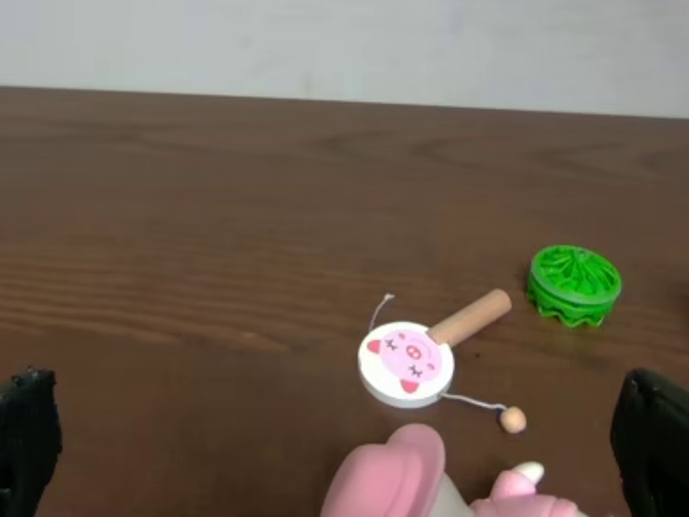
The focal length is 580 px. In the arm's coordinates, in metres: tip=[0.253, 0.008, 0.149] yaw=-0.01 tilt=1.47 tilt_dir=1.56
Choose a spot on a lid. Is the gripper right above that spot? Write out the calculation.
Lid: at (575, 283)
Going straight down, the gripper lands: below the image
Offset right in the image ≈ 0.147 m
Offset up in the image ≈ 0.200 m
Image right, in the arm's axes = (cos(yaw), sin(yaw)) = (cos(-0.01), sin(-0.01)) = (1.000, -0.010)
Image up, in the arm's axes = (-sin(yaw), cos(yaw)) = (0.010, 1.000)
Move = offset right * image right + offset up * image up = 0.147 * (1.000, -0.010) + 0.200 * (0.010, 1.000) = (0.149, 0.199) m
Goal = tip + move = (0.253, 0.008) + (0.149, 0.199) = (0.402, 0.207) m
Length of the move = sqrt(0.149^2 + 0.199^2) = 0.249 m
Lined up (within 0.02 m)? 0.249 >= 0.02, so no
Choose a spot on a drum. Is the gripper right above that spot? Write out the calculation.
Drum: at (405, 365)
Going straight down, the gripper lands: below the image
Offset right in the image ≈ 0.044 m
Offset up in the image ≈ 0.146 m
Image right, in the arm's axes = (cos(yaw), sin(yaw)) = (cos(-0.01), sin(-0.01)) = (1.000, -0.010)
Image up, in the arm's axes = (-sin(yaw), cos(yaw)) = (0.010, 1.000)
Move = offset right * image right + offset up * image up = 0.044 * (1.000, -0.010) + 0.146 * (0.010, 1.000) = (0.045, 0.146) m
Goal = tip + move = (0.253, 0.008) + (0.045, 0.146) = (0.298, 0.154) m
Length of the move = sqrt(0.045^2 + 0.146^2) = 0.153 m
Lined up (within 0.02 m)? 0.153 >= 0.02, so no
